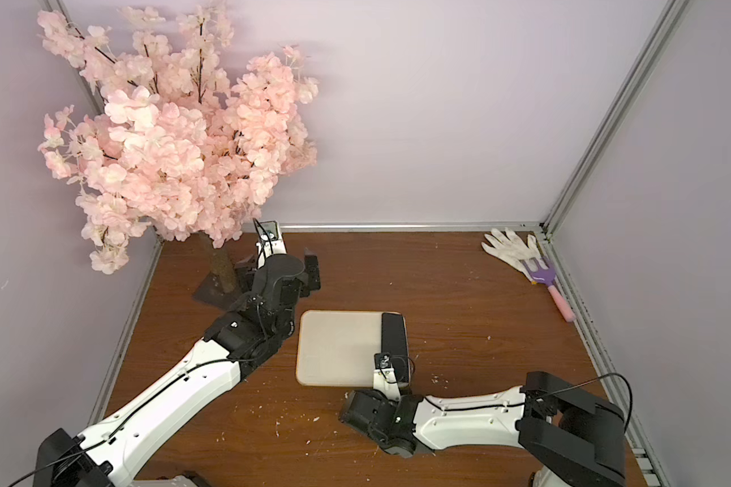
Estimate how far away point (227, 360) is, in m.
0.514
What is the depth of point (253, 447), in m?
0.840
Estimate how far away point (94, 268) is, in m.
0.775
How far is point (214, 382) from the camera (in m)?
0.499
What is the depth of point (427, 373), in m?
0.941
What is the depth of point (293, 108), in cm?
75.7
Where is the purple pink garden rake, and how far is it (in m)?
(545, 274), 1.111 m
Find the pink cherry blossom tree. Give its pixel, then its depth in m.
(175, 129), 0.558 m
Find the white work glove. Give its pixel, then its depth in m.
(507, 248), 1.179 m
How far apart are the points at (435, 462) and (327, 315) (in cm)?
40.4
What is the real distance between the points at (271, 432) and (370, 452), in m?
0.210
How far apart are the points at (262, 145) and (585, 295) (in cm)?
95.7
